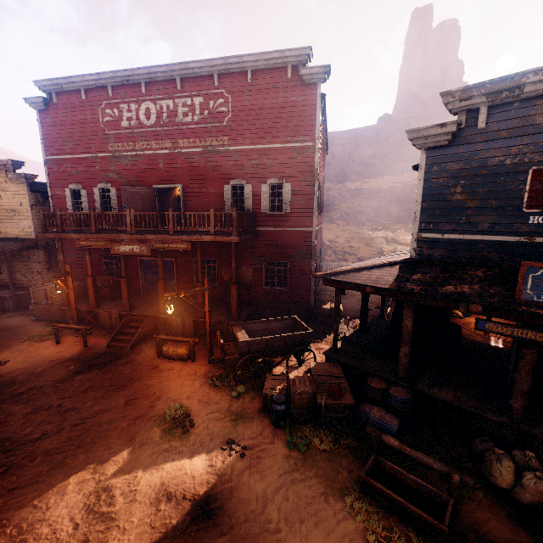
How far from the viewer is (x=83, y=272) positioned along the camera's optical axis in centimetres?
1703

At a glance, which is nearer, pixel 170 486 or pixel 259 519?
pixel 259 519

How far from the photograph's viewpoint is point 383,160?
206 ft

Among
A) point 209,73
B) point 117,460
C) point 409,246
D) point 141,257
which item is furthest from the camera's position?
point 409,246

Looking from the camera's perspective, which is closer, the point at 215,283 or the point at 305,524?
the point at 305,524

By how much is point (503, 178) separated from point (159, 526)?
433 inches

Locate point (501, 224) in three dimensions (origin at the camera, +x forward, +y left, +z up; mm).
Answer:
(7258, -6135, 1259)

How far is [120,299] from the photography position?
15.5m

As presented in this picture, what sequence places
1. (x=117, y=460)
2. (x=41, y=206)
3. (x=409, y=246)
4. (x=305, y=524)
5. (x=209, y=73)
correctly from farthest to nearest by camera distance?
(x=409, y=246)
(x=41, y=206)
(x=209, y=73)
(x=117, y=460)
(x=305, y=524)

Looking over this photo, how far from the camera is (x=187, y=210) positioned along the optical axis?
48.6 feet

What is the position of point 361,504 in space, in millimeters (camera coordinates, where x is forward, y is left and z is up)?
(5301, -1748, -4547)

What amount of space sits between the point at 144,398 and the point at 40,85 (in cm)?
1783

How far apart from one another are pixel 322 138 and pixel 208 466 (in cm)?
1750

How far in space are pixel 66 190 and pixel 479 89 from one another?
1974 cm

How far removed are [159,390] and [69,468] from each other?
2.98 meters

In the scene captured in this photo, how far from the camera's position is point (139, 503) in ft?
17.7

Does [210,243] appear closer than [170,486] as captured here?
No

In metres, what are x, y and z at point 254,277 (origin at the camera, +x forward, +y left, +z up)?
(14.73, 0.90, -0.35)

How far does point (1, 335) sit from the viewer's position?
1303 cm

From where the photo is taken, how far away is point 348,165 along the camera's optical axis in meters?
61.9

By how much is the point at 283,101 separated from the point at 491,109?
338 inches

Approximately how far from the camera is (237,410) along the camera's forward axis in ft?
26.3

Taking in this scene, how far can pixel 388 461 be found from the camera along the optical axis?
5746mm
